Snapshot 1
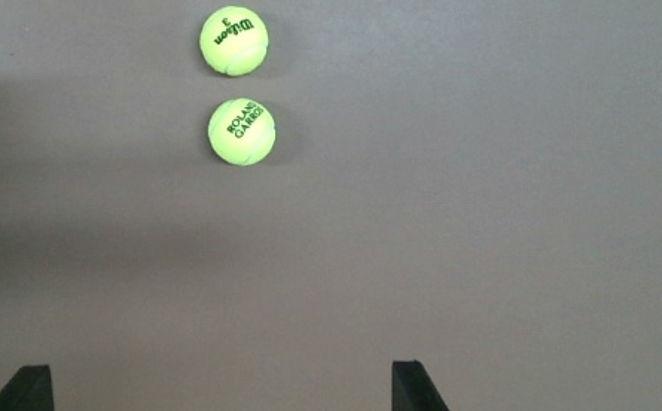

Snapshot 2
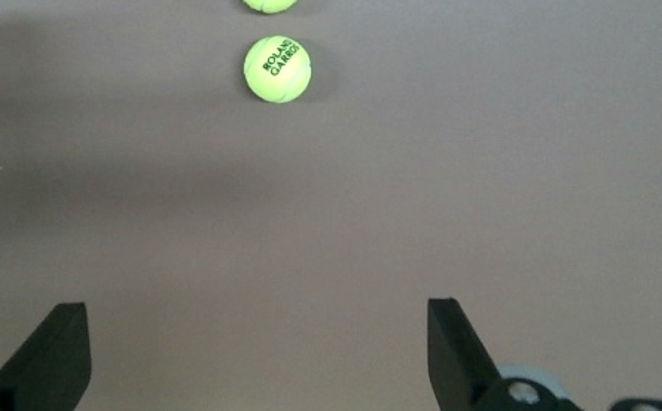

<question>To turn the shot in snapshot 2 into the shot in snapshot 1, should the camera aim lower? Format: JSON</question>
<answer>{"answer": "no"}</answer>
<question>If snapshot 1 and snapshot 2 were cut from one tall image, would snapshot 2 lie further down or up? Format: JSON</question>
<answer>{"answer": "down"}</answer>
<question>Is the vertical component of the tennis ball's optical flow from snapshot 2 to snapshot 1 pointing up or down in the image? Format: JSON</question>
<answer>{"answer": "down"}</answer>
